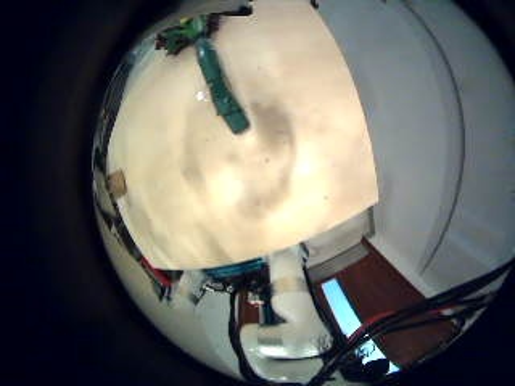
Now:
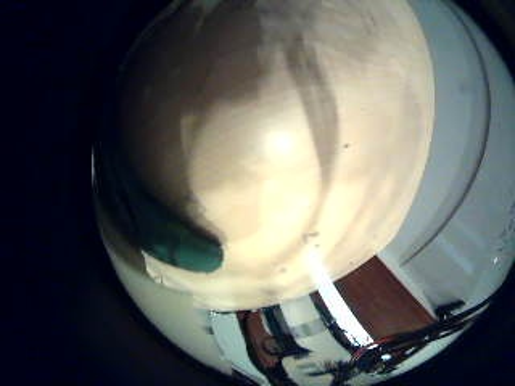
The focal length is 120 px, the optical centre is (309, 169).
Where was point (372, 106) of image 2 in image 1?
[294, 92]
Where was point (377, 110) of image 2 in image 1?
[296, 93]
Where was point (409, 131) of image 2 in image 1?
[320, 98]
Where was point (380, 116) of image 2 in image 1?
[298, 94]
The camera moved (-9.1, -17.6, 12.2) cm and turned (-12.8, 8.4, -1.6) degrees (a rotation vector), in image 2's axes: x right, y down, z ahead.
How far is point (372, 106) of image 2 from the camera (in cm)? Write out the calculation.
Same point in image 1: (294, 92)
Lens distortion: too large to triangulate
Depth by eye ~ 5.7 cm
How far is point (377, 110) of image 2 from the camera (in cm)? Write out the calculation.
Same point in image 1: (296, 93)
Lens distortion: too large to triangulate
Depth by eye ~ 5.9 cm
